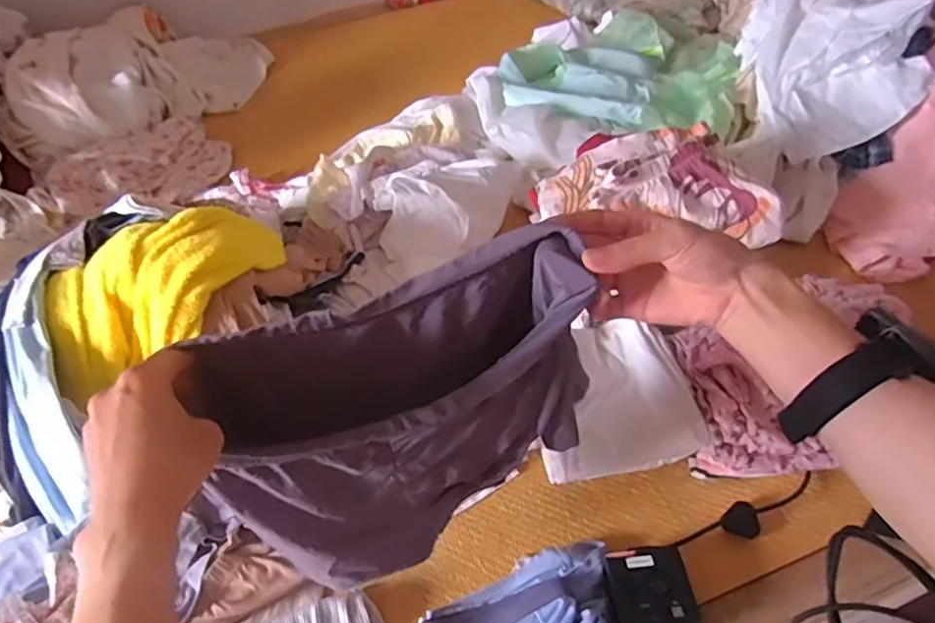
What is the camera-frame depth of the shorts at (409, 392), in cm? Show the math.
Edges: (202, 493), (581, 362)
Physical span parallel to the image plane ≈ 30.4 cm
Span in the image = √((581 - 202)² + (493 - 362)²) = 401 px
Focal length ≈ 620 px
Depth = focal length · physical span / span in the image = 620 · 30.4 / 401 = 47.0 cm
